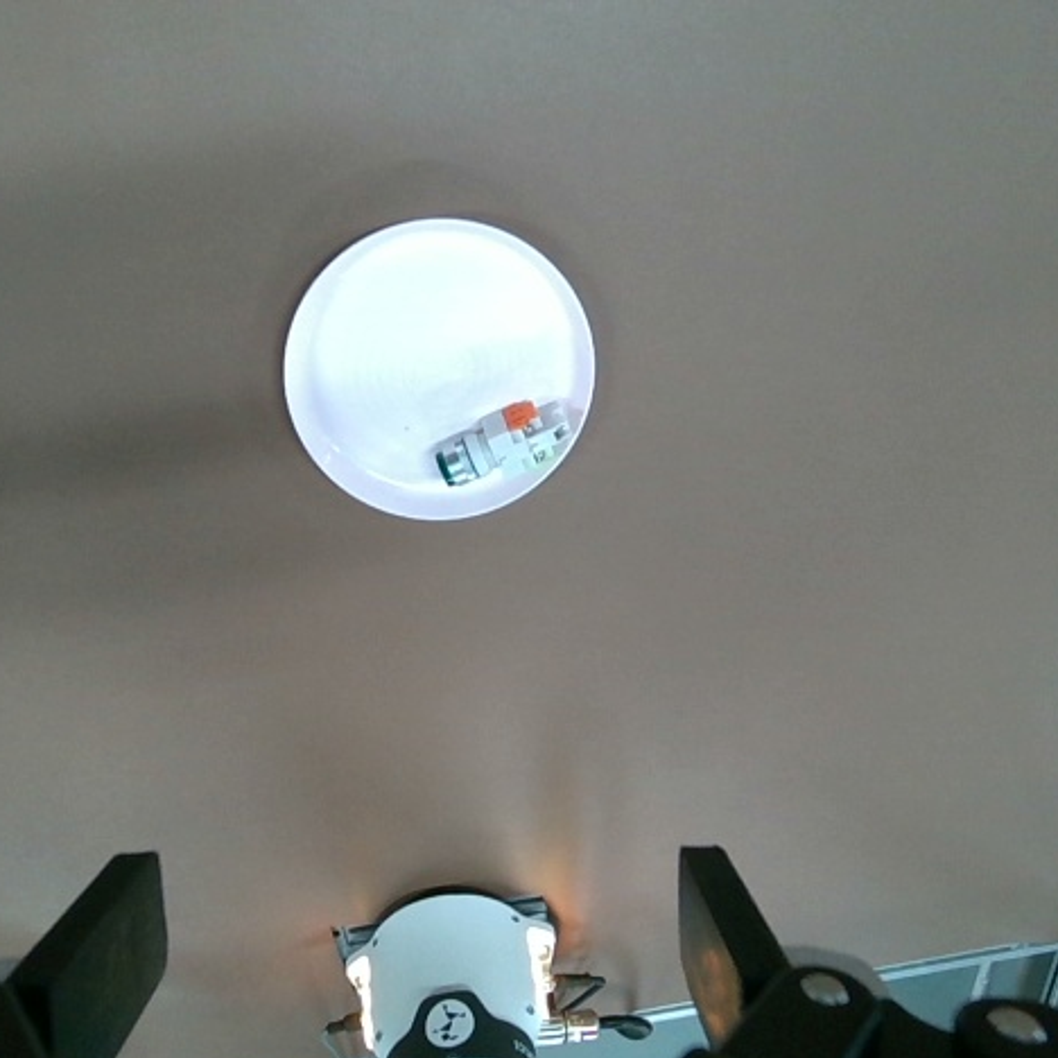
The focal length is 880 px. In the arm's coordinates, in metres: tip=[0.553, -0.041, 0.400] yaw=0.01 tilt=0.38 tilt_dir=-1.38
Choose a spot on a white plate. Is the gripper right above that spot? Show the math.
White plate: pixel (437, 322)
Spot straight below the gripper: (403, 328)
Offset right in the image ≈ 0.021 m
Offset up in the image ≈ 0.003 m
Image right, in the arm's axes = (cos(yaw), sin(yaw)) = (cos(0.01), sin(0.01)) = (1.000, 0.010)
Image up, in the arm's axes = (-sin(yaw), cos(yaw)) = (-0.010, 1.000)
Move = offset right · image right + offset up · image up = 0.021 · (1.000, 0.010) + 0.003 · (-0.010, 1.000) = (0.021, 0.003) m
Goal = tip + move = (0.553, -0.041) + (0.021, 0.003) = (0.574, -0.038) m
Distance to move = √(0.021² + 0.003²) = 0.021 m
Lined up (within 0.02 m)? 0.021 ≥ 0.02, so no
